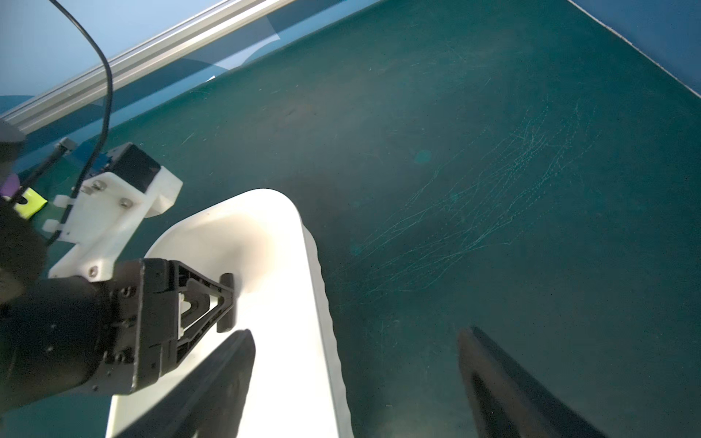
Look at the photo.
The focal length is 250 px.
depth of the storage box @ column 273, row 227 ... 25.9 centimeters
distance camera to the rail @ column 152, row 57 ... 41.7 centimeters
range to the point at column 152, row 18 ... 40.8 centimeters
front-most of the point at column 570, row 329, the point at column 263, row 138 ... The point at column 570, row 329
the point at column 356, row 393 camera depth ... 19.8 centimeters
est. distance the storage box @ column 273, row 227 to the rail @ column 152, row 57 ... 39.8 centimeters
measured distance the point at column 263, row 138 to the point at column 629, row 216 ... 40.2 centimeters
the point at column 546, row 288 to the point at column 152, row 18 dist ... 63.8 centimeters
